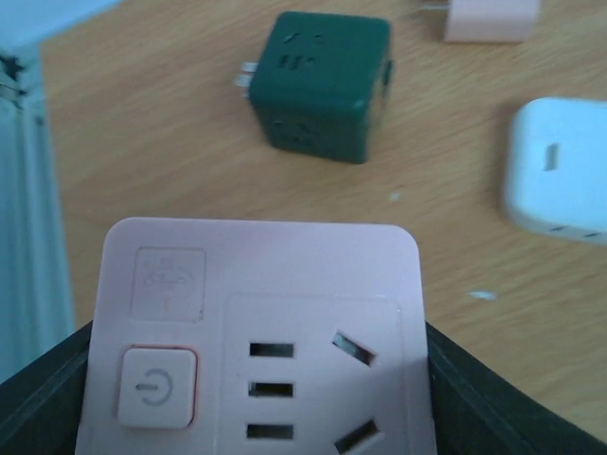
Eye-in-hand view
Question: left or right for the green cube @ column 322, row 85
Answer: From what I can see, right.

Question: Determine whether the cage post or the pink power cube @ column 259, row 335 is closer to the gripper's fingertip.
Answer: The pink power cube is the nearer one.

Question: Exercise: find the lateral displacement from the fingertips to the pink adapter. (Unit: cm) No need to be exact.
Answer: Estimate: 12 centimetres to the right.

Question: is the gripper right of the white cube @ column 558, row 167
Answer: no

Question: For the tool to point directly at the pink adapter, does it move up or down in the camera picture?
Answer: Camera frame says up.

